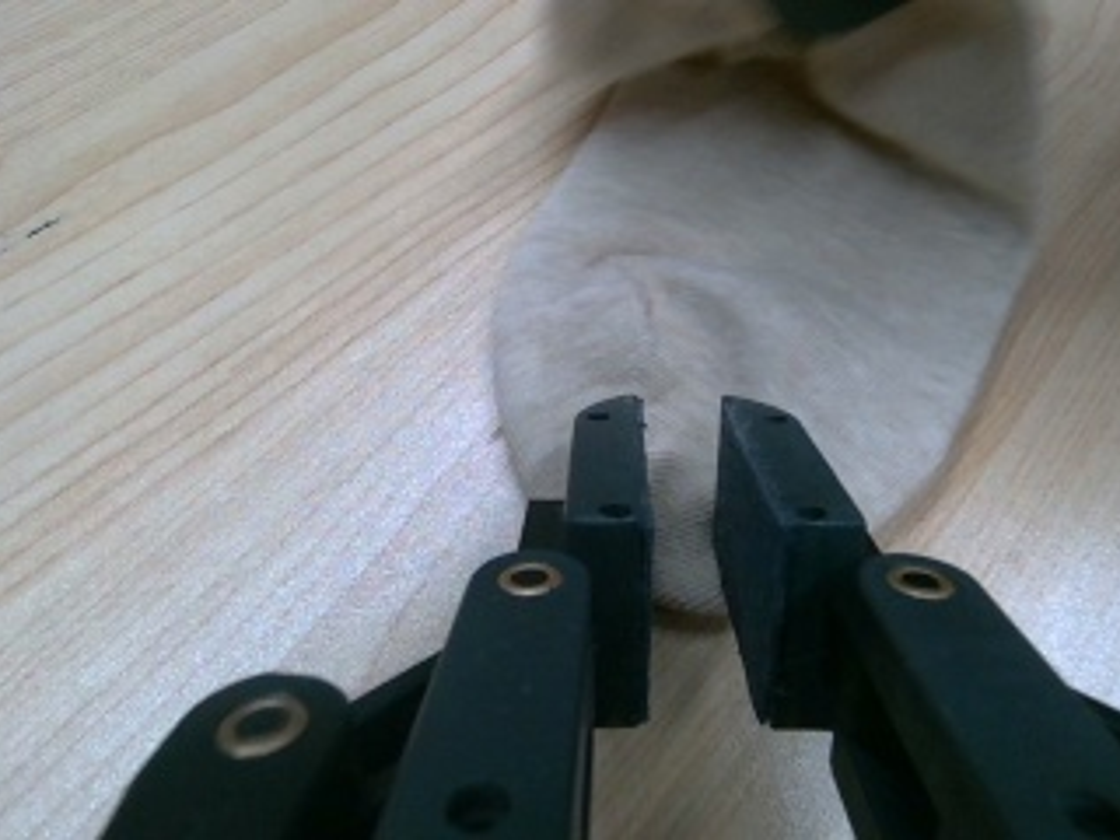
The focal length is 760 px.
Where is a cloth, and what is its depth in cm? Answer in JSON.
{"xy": [778, 246], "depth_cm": 13.1}
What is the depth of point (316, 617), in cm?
10.7
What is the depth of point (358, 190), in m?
0.15
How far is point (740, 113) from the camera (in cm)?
15.6
